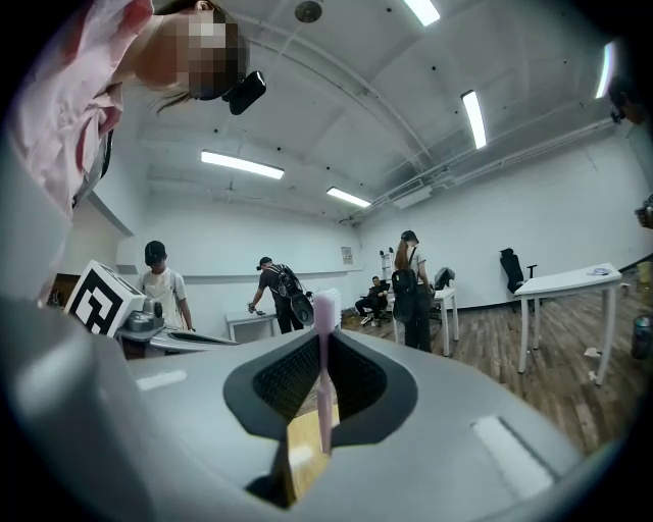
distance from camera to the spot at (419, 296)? That's 1398 mm.
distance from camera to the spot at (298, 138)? That's 2087 mm.
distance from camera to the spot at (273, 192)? That's 3180 mm.
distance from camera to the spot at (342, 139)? That's 2228 mm.
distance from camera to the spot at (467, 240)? That's 2604 mm.
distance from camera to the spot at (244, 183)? That's 2705 mm.
